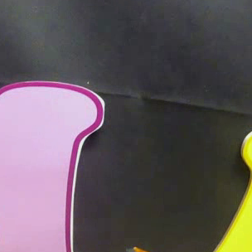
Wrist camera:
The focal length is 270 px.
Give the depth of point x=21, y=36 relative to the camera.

9.9 in

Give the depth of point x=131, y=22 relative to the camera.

10.3 in

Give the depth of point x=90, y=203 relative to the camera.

11.5 in

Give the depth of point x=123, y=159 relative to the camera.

11.2 in

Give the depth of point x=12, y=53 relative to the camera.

10.0 in

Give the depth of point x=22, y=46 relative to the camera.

10.0 in

